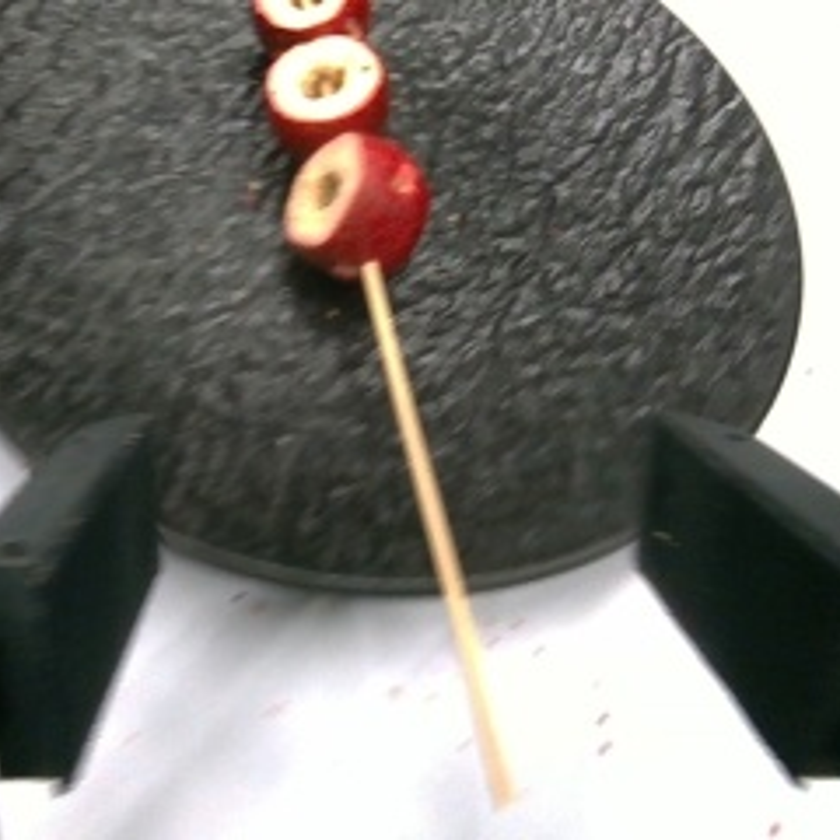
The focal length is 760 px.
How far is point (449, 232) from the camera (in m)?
0.19
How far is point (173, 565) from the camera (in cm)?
15.4
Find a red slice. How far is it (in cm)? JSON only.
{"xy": [362, 197], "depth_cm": 16.0}
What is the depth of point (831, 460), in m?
0.18
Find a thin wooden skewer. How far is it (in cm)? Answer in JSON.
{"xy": [397, 379], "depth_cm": 16.3}
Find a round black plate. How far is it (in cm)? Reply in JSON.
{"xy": [600, 288], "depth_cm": 18.1}
